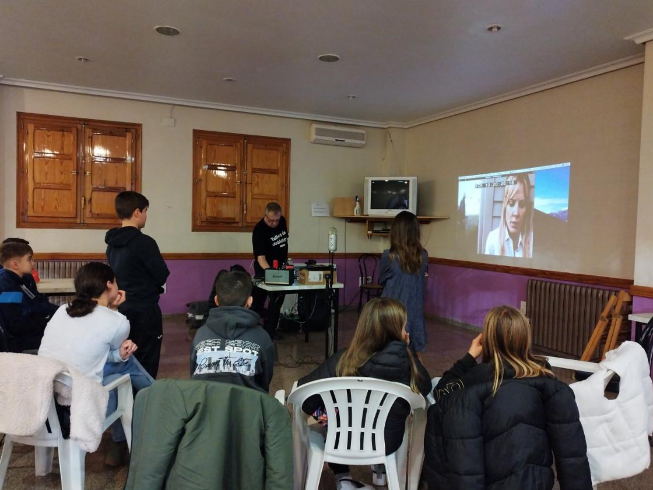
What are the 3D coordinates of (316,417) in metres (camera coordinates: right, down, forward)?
(-0.04, 0.72, 2.04)

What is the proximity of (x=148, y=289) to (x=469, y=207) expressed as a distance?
4404mm

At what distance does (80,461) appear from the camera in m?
1.90

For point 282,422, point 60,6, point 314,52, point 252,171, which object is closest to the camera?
point 282,422

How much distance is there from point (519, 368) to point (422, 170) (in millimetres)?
5571

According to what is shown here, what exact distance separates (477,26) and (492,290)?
3.12 meters

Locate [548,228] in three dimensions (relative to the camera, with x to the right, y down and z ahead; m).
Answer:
(2.30, -0.17, 5.11)

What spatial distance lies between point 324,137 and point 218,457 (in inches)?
227

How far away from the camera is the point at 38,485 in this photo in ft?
7.49

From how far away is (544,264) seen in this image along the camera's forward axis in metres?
5.15

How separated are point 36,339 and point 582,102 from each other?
16.4ft

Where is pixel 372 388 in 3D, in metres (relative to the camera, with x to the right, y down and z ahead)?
(0.17, 0.54, 1.83)

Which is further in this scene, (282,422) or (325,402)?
(325,402)

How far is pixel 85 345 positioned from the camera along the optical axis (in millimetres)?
2012

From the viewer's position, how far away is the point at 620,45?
13.3 ft

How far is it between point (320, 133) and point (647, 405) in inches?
218

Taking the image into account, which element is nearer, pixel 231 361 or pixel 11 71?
pixel 231 361

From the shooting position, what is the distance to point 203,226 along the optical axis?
6335 millimetres

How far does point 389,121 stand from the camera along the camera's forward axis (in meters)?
7.05

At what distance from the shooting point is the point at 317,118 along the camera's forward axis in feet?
22.4

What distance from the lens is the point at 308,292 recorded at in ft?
17.2

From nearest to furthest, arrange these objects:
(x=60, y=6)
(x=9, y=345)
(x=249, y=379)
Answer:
(x=249, y=379) < (x=9, y=345) < (x=60, y=6)

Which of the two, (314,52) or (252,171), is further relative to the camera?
(252,171)
